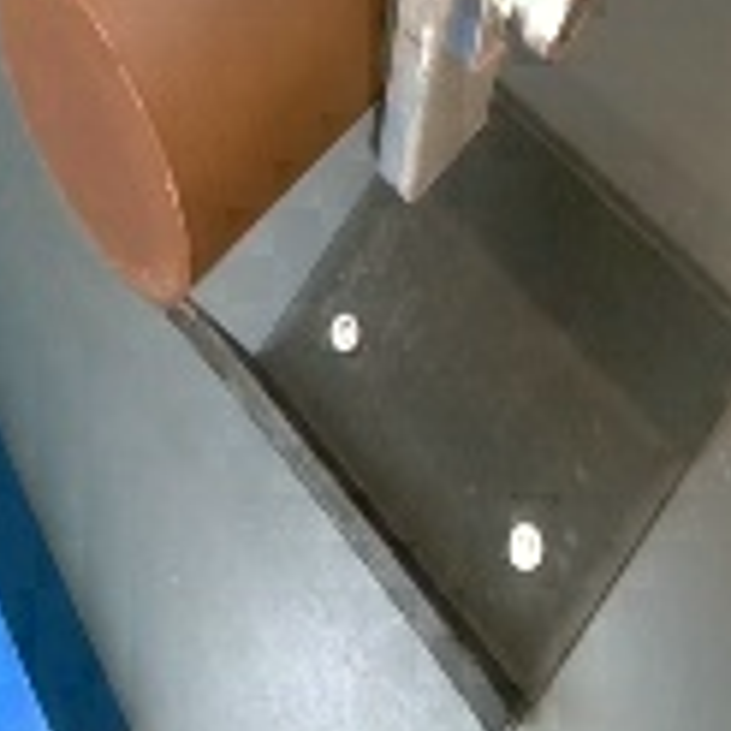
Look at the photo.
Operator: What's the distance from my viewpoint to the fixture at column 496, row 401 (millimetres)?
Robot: 302 millimetres.
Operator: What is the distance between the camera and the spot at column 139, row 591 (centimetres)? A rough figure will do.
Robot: 32 centimetres.
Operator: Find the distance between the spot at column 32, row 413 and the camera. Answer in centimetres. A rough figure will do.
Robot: 34 centimetres.
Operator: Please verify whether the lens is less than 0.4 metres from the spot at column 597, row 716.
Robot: Yep.
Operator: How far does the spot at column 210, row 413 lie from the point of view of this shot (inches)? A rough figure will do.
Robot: 13 inches.
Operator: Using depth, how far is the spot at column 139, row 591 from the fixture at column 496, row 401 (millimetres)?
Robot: 131 millimetres.
